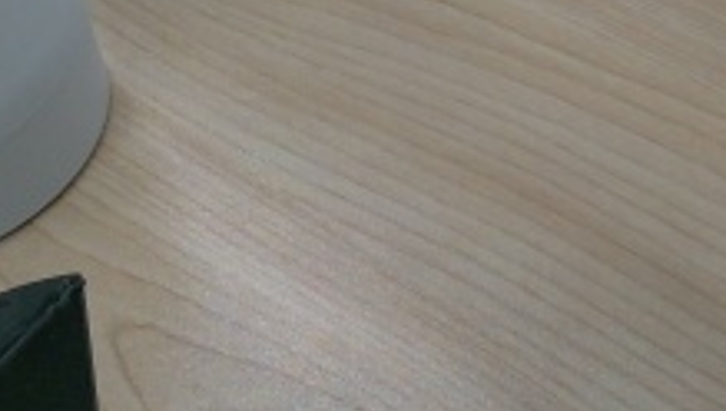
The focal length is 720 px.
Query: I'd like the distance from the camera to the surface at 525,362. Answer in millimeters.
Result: Approximately 134 mm.
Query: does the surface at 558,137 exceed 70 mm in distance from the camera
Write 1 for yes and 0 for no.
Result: 1
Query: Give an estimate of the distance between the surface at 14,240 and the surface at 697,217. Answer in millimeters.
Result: Roughly 144 mm in a straight line.
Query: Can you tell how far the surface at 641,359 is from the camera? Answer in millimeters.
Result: Somewhere near 135 mm.
